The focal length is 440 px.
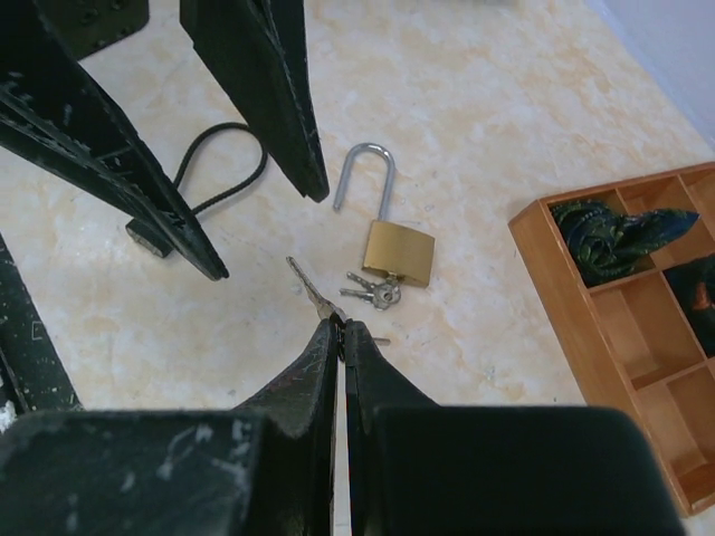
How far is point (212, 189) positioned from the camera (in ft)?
1.174

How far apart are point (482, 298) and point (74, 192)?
339 millimetres

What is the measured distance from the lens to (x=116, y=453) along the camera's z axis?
32 millimetres

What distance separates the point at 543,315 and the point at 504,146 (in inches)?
7.04

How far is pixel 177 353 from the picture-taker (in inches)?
12.16

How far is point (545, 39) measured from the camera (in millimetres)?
525

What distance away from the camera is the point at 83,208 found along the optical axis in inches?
12.93

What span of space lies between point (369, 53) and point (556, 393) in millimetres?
374

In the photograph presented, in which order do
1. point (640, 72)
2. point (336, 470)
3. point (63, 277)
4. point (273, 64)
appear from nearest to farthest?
point (336, 470)
point (273, 64)
point (63, 277)
point (640, 72)

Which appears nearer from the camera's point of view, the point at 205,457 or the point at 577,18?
the point at 205,457

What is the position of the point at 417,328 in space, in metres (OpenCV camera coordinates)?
(0.049, 0.047, 0.358)

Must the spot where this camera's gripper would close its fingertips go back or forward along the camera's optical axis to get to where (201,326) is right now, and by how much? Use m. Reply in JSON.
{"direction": "forward", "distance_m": 0.170}

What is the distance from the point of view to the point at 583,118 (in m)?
0.493

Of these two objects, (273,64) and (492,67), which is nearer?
(273,64)

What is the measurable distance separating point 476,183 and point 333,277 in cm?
17.6

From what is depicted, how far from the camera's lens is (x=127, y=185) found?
10.7 cm

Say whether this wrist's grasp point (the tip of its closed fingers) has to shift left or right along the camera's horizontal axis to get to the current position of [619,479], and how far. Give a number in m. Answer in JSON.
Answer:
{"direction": "right", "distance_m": 0.023}

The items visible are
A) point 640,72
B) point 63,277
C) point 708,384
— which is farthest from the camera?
point 640,72

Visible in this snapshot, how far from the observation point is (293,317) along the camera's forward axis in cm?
33.7

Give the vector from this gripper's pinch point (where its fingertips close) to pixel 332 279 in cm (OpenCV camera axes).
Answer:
(-1.7, -1.4, 20.6)

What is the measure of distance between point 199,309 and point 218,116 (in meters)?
0.175

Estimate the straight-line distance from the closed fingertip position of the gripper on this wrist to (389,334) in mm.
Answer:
206

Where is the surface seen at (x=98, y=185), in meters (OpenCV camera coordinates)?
(-0.079, -0.026, 0.133)

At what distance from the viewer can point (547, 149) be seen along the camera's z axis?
463 mm

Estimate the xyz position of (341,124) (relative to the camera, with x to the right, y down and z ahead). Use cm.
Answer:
(-1.5, -13.8, 41.1)

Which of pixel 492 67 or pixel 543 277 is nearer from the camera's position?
pixel 543 277

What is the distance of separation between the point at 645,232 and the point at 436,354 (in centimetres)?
19.5
